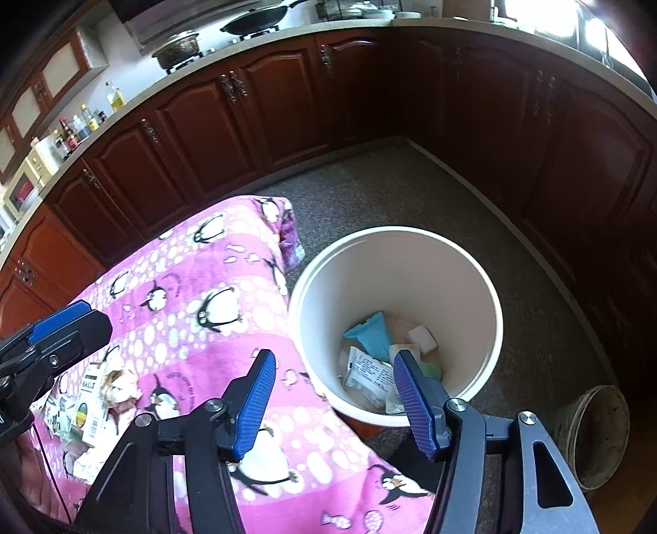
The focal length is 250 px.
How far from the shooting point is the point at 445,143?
0.954 meters

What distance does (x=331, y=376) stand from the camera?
17.02 inches

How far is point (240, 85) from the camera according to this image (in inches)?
29.93

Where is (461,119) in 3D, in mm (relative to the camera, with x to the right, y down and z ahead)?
(532, -703, 756)

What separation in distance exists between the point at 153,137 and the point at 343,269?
110.9 cm

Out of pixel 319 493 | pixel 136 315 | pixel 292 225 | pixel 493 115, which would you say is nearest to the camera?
pixel 319 493

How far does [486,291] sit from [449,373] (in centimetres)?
17.9

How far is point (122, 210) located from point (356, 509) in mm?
1492

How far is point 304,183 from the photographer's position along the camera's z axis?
1.223 m

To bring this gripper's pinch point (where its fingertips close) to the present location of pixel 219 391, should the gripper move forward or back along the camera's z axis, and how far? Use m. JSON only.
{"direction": "forward", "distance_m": 0.055}

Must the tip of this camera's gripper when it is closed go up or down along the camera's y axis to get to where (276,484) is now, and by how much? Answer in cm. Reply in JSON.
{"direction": "down", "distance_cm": 8.7}

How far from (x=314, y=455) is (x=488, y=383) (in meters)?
0.661

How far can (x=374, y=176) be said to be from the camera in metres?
1.158

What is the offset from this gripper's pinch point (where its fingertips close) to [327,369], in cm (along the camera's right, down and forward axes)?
(-0.6, 9.5, 29.1)

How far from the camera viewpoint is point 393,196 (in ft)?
3.467

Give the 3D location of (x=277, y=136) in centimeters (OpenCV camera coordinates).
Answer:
(-25.6, -74.9, 103.9)

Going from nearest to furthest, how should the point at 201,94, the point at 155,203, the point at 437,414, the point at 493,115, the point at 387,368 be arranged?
1. the point at 437,414
2. the point at 387,368
3. the point at 493,115
4. the point at 201,94
5. the point at 155,203

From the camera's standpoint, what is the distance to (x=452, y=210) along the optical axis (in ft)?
3.129

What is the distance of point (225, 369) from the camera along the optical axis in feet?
0.637

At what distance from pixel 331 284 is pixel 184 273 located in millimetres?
213

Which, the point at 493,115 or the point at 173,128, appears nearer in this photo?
the point at 493,115

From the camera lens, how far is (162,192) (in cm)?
100.2

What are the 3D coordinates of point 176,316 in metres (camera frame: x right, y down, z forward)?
(-0.170, 0.026, 0.243)

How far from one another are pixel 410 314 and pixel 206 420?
0.480m

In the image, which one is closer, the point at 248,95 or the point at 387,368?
the point at 387,368

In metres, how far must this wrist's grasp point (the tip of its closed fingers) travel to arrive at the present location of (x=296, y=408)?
0.080

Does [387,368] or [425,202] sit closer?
[387,368]
